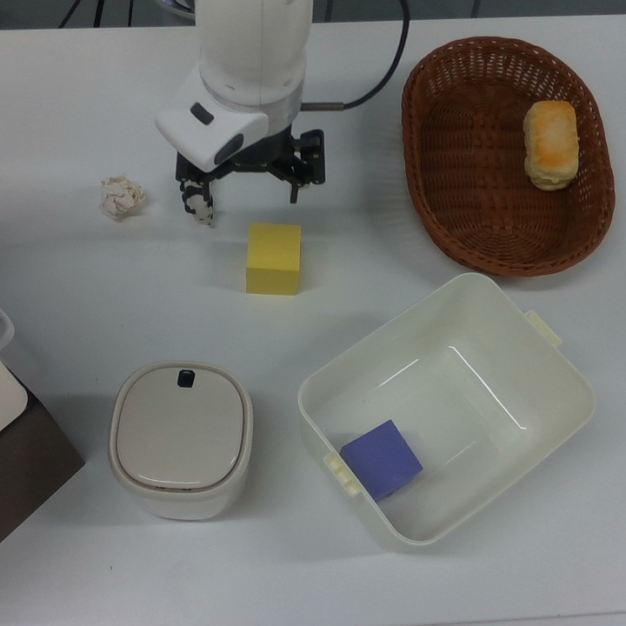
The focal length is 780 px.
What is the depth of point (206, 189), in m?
0.81
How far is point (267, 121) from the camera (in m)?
0.64
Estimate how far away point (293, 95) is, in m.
0.63
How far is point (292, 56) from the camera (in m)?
0.58
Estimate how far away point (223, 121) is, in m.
0.63
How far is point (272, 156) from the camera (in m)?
0.71
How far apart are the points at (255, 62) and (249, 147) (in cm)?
12.4
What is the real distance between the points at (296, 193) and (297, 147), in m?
0.08
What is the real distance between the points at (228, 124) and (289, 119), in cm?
6.2
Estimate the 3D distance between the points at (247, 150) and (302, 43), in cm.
13.4
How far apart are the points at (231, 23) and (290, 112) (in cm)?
12.7
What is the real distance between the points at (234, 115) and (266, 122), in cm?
2.9
